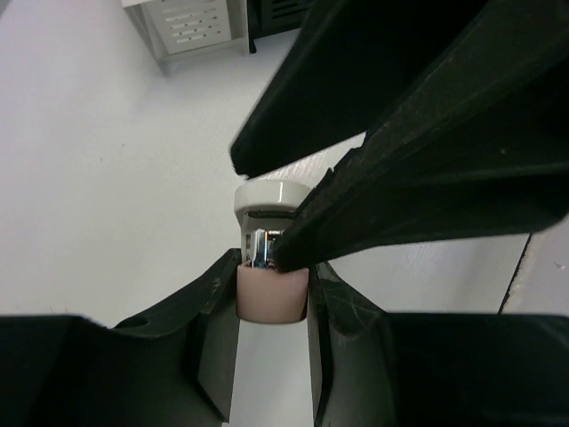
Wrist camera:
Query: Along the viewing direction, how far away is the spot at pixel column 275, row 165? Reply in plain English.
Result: I'd estimate 11.7 centimeters.
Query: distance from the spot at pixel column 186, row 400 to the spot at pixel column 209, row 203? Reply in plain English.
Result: Around 35.4 centimeters, point to point.
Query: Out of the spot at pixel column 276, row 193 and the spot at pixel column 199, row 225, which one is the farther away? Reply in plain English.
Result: The spot at pixel column 199, row 225 is the farther one.
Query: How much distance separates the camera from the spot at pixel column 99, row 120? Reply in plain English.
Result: 40.8 centimeters from the camera.
